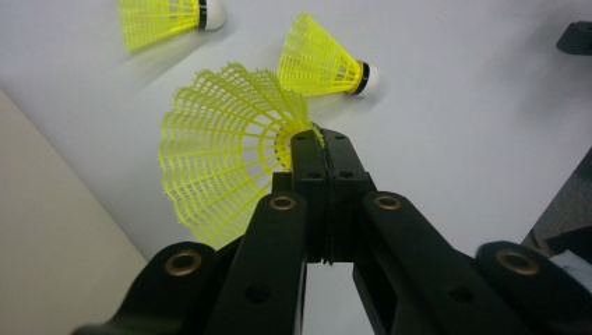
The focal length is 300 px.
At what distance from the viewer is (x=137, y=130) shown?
232 mm

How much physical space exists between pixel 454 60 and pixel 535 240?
16.7 centimetres

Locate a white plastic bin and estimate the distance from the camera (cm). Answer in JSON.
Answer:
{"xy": [43, 225], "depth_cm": 20.5}

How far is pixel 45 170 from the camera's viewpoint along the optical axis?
0.699 ft

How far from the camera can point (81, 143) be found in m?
0.225

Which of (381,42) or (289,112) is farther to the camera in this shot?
(381,42)

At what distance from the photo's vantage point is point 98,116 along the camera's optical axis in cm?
23.1

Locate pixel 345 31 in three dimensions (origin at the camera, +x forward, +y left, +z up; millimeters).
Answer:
(273, -45, 123)

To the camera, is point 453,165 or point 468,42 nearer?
point 453,165

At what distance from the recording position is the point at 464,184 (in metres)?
0.246

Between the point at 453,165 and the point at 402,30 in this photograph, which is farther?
the point at 402,30

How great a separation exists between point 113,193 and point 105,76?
96 millimetres

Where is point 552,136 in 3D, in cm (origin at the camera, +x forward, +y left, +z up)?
(26.6, -22.7, 2.8)

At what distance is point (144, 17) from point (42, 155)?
12.3 cm

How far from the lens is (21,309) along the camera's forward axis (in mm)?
192

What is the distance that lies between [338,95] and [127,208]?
0.185 meters

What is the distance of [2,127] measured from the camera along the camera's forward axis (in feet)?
0.715

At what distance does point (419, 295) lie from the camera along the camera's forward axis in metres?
0.052
